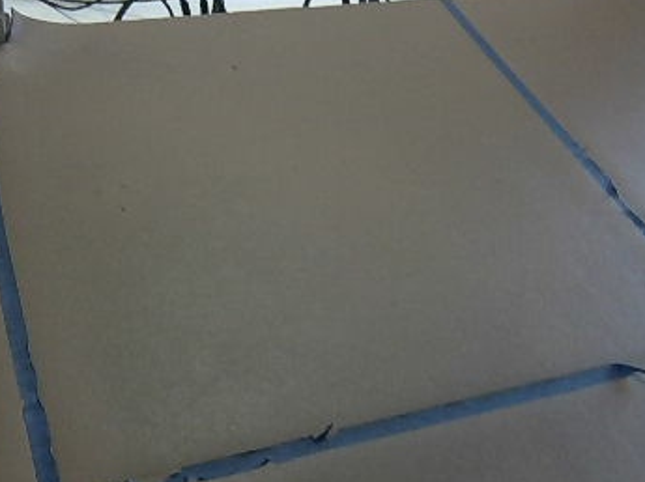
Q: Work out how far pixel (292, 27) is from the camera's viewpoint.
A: 27.7 inches
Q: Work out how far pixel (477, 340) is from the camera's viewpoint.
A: 19.2 inches
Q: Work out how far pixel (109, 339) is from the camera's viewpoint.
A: 17.6 inches
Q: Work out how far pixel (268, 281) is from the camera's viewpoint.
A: 19.5 inches
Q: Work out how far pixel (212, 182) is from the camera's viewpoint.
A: 21.7 inches
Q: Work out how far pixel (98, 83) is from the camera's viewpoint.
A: 23.9 inches
